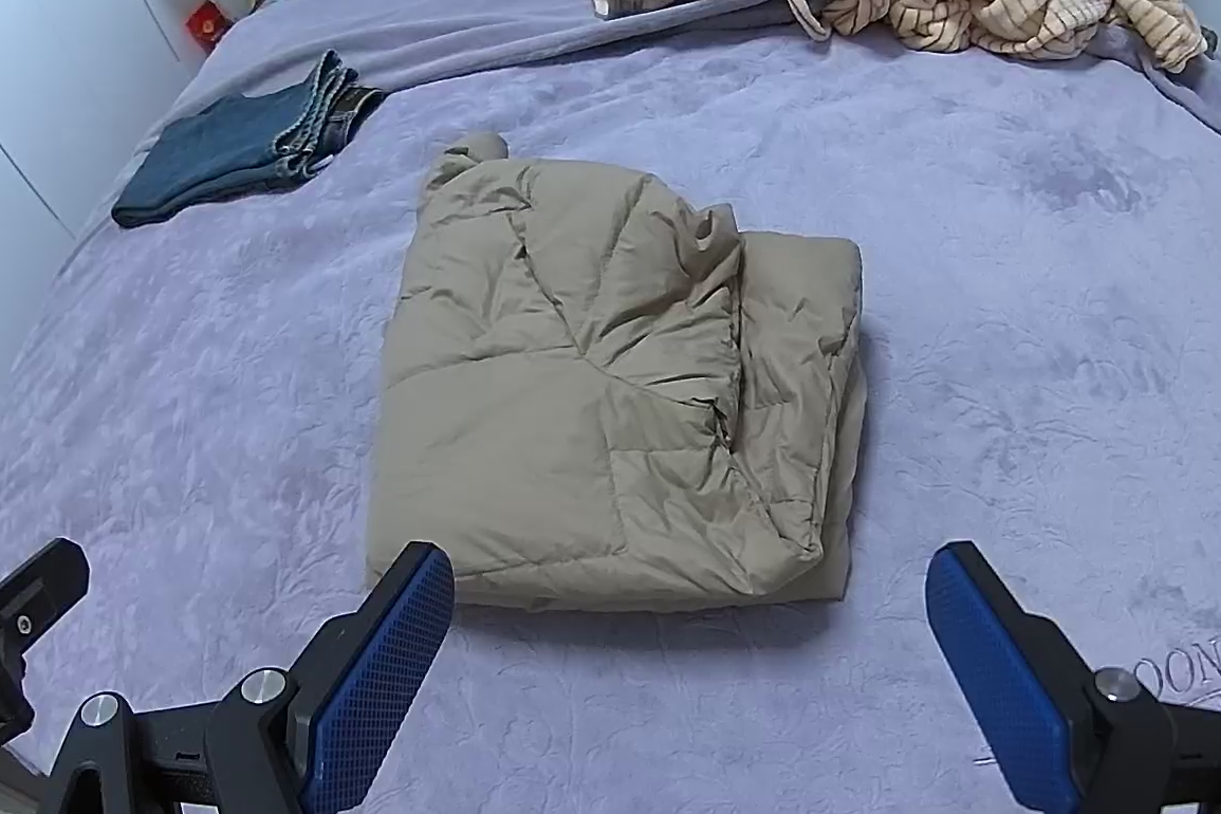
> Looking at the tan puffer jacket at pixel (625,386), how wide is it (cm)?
31.0
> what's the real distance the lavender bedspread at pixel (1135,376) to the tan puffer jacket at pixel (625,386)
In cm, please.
37.9
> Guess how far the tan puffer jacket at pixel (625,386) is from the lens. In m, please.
0.342
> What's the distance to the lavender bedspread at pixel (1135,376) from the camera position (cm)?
40.8
